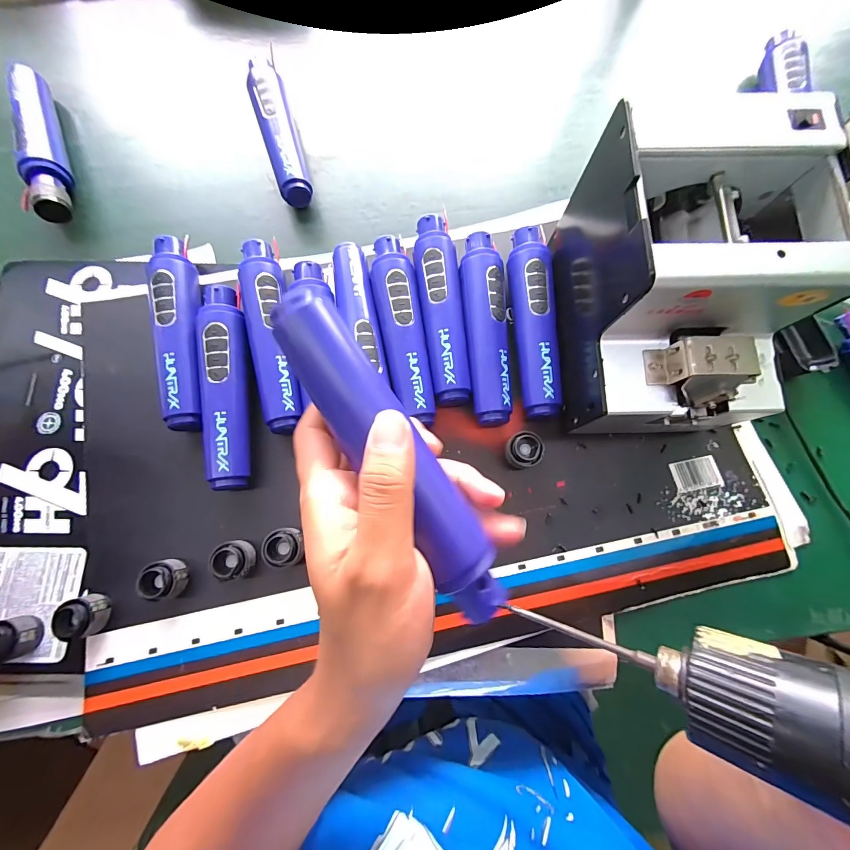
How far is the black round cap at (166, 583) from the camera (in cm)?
28.6
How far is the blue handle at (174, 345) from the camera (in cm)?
32.5
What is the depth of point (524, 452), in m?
0.30
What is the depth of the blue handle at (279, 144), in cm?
39.6
